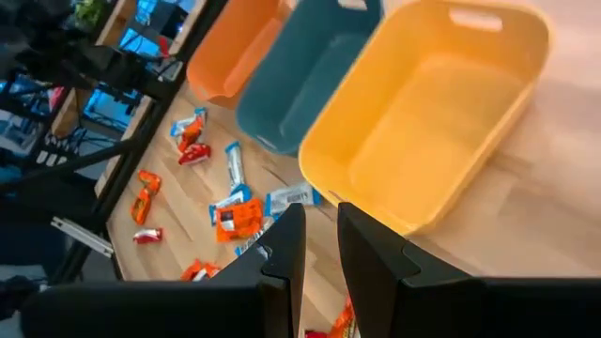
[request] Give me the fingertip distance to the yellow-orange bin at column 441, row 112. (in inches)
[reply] ~9.8 in.
